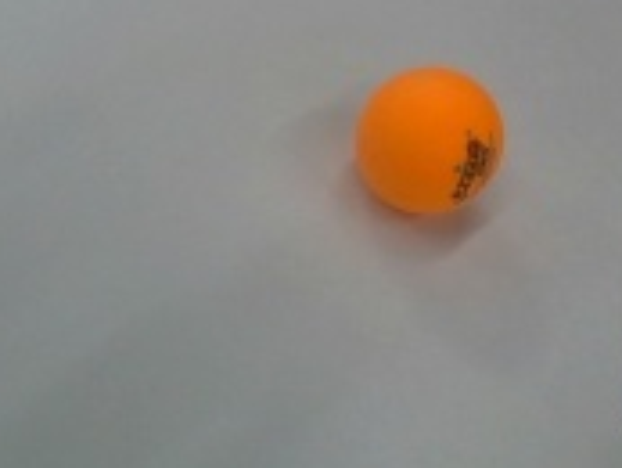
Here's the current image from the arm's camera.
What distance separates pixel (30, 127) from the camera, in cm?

From the lens, pixel (30, 127) is about 21.7 cm away.

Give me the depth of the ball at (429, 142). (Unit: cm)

The ball at (429, 142) is at a depth of 20.4 cm.

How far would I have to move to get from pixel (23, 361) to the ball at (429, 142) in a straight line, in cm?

In the real scene, pixel (23, 361) and the ball at (429, 142) are separated by 11.4 cm, point to point.

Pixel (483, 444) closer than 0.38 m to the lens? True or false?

true

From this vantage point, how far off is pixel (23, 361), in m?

Pixel (23, 361) sits 0.177 m from the camera.

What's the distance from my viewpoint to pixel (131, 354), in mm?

The camera sees pixel (131, 354) at a depth of 185 mm.

